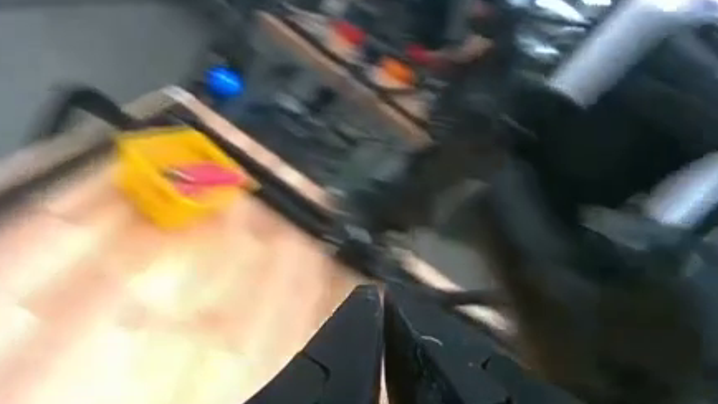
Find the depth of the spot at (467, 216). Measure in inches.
around 10 in
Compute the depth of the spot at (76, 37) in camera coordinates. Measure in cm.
around 301 cm
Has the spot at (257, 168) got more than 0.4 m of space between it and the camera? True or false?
true
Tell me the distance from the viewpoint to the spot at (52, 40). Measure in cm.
around 282 cm
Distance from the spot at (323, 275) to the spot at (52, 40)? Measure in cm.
around 279 cm
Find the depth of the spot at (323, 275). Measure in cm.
around 76 cm
